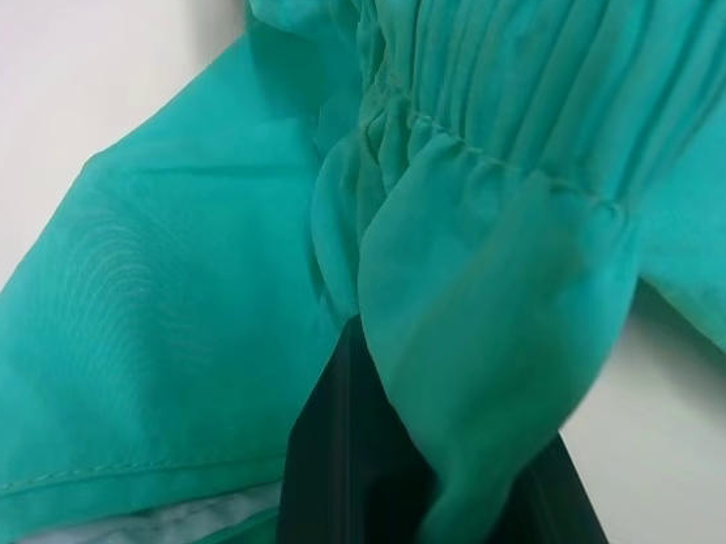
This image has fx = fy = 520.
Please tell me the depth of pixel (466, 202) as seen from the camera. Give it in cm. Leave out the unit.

6.4

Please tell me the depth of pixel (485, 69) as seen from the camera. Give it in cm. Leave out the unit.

6.4

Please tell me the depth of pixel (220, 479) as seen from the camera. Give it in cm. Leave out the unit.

8.1

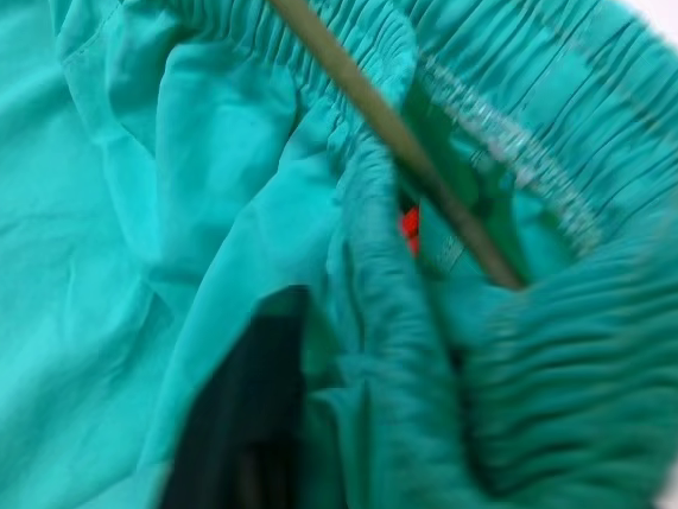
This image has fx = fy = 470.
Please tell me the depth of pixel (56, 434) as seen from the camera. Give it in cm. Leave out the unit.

9.8

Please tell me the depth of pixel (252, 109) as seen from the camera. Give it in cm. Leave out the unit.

11.2

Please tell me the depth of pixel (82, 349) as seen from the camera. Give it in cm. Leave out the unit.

10.3

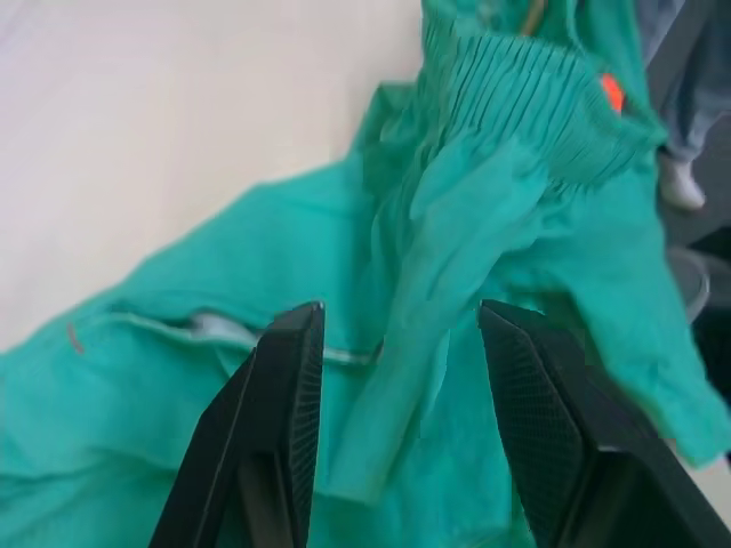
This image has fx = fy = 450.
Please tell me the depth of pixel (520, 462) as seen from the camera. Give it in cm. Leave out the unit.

7.9

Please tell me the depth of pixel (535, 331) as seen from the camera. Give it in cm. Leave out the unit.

7.7

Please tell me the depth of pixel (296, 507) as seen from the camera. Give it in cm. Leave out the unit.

6.8

